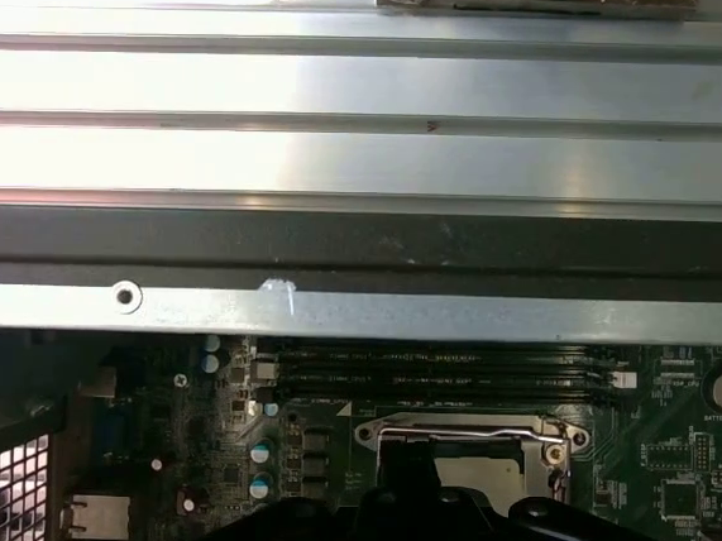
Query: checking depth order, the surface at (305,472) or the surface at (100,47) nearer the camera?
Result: The surface at (305,472).
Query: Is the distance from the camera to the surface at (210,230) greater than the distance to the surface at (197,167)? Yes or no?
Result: No.
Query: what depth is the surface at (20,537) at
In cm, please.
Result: 17.4 centimeters.
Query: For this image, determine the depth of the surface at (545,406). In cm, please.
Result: 21.7 centimeters.
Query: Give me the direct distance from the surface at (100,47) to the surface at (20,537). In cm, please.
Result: 22.3 centimeters.
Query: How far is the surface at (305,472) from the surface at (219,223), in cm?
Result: 16.9 centimeters.
